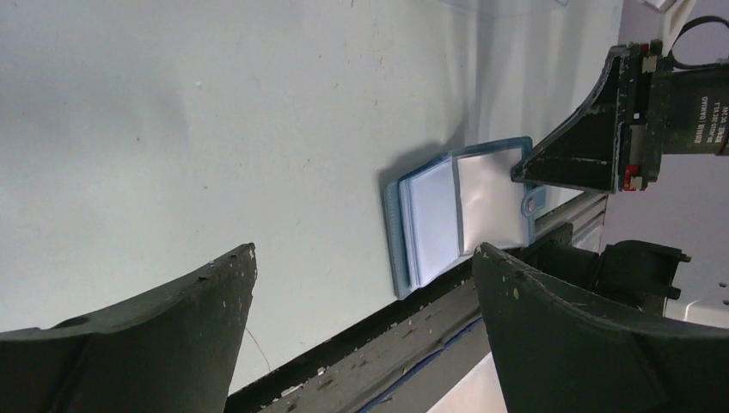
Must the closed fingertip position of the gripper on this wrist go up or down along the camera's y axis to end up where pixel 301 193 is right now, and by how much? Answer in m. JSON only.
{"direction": "up", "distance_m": 0.027}

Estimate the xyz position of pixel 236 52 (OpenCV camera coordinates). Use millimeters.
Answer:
(-65, -77, 183)

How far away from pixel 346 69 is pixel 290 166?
2.82 inches

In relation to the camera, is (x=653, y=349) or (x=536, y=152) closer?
(x=653, y=349)

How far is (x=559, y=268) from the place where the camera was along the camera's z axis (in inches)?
18.64

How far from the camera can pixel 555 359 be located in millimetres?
84

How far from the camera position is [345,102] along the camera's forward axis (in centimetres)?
23.5

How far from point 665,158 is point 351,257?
654 millimetres

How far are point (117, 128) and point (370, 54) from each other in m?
0.155

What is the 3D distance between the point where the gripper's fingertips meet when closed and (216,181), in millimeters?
89

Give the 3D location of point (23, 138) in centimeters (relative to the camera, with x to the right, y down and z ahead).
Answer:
(-12.6, -2.5, 13.5)

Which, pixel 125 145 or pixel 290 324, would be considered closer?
pixel 125 145

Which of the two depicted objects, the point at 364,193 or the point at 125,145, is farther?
the point at 364,193

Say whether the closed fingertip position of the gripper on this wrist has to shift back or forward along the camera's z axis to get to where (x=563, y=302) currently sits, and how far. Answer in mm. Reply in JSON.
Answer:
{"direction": "back", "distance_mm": 62}

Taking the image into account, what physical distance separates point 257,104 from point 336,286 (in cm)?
13.1

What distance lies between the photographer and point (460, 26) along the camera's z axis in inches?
11.97

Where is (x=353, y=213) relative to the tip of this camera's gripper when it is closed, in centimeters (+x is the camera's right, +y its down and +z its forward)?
(-0.8, -1.4, 10.7)

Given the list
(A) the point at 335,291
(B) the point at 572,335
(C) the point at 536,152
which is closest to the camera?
(B) the point at 572,335

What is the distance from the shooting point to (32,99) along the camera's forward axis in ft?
0.441

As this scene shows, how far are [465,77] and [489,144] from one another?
2.45 inches

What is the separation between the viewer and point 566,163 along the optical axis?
0.292 meters

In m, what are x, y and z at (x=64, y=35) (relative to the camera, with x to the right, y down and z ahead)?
(-0.114, -0.064, 0.138)

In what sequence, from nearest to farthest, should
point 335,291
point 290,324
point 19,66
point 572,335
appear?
point 572,335 → point 19,66 → point 290,324 → point 335,291

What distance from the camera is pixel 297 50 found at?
205mm

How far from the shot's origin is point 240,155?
193mm

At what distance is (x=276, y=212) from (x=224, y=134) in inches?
2.07

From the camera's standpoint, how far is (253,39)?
187 mm
